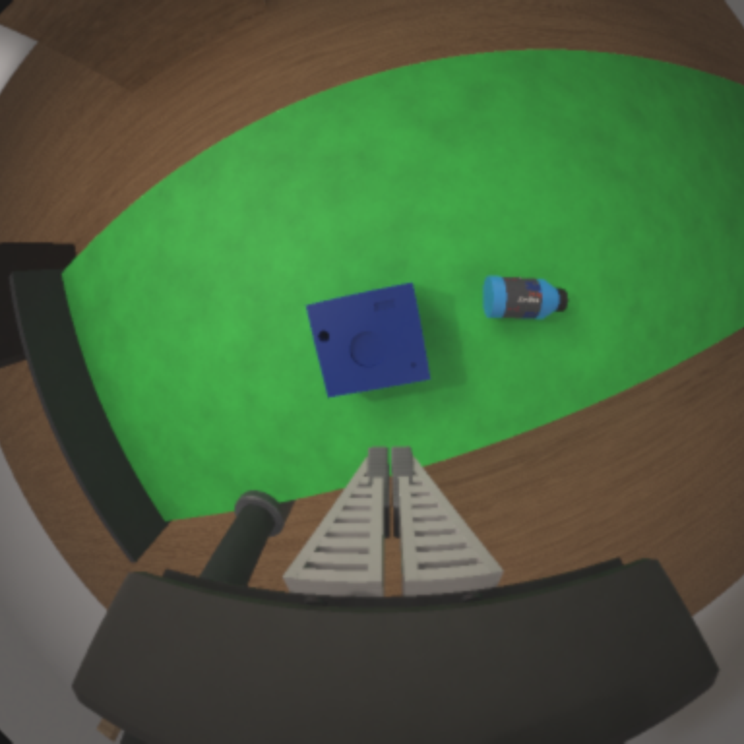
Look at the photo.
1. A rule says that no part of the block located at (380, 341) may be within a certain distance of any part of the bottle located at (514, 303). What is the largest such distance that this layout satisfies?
8.3 cm
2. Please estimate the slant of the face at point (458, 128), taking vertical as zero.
90 deg
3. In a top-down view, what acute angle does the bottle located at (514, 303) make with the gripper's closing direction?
0 deg
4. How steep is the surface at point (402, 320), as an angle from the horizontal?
0 deg
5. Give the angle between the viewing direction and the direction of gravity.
15 deg
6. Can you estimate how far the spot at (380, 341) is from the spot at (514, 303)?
15.8 cm
